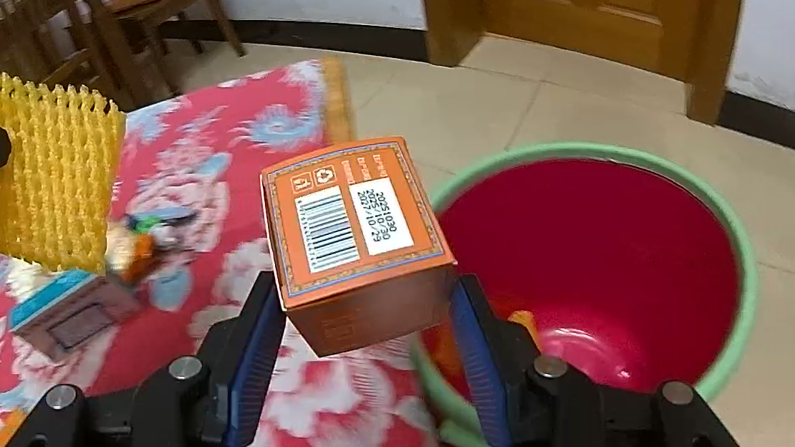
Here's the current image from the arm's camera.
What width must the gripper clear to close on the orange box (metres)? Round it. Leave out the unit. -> 0.04
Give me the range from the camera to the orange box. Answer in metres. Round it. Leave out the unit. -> 0.10
